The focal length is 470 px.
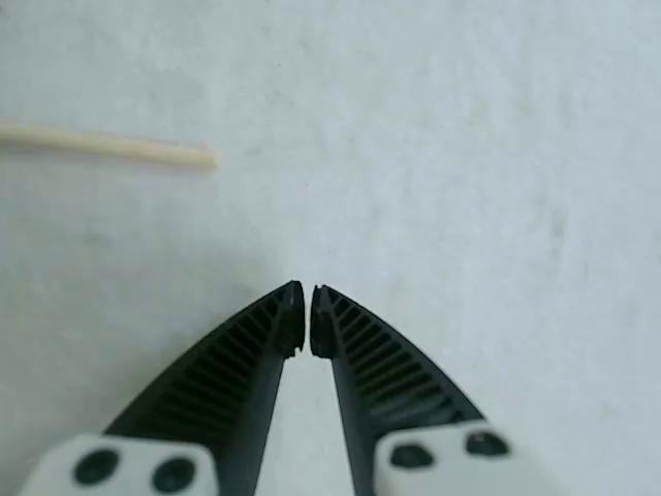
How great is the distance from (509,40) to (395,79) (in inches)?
2.03

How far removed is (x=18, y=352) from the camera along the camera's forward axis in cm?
14.1

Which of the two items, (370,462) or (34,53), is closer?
(370,462)

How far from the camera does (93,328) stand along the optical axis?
14.7 centimetres

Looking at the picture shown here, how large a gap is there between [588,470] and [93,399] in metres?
0.222

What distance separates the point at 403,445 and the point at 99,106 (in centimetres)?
13.2

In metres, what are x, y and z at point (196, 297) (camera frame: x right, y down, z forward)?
(-0.042, 0.019, 0.156)

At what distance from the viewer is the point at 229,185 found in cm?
15.8

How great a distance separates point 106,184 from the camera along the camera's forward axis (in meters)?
0.148

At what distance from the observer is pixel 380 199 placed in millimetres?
176

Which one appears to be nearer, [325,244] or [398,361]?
[398,361]

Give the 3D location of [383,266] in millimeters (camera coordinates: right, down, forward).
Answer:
(22, 9, 177)

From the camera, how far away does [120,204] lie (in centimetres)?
14.9

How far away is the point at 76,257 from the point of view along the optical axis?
146 mm

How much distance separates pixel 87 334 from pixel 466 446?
0.392 ft

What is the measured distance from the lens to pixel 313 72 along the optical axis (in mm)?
168

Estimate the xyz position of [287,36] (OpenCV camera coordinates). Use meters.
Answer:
(-0.013, -0.072, 0.165)

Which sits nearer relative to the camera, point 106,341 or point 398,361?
point 398,361

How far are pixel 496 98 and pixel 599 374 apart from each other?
0.436ft

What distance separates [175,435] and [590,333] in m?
0.193

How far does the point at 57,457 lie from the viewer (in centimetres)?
7.4
